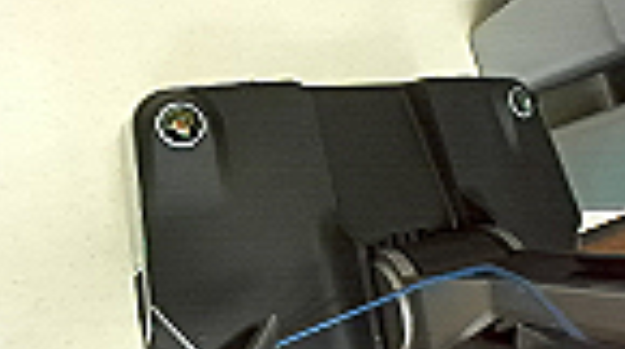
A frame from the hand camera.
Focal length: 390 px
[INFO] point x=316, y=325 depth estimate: 0.413 metres
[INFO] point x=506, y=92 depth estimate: 0.632 metres
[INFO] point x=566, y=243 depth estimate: 0.589 metres
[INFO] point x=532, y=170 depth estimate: 0.610 metres
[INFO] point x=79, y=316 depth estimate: 0.644 metres
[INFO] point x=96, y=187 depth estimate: 0.682 metres
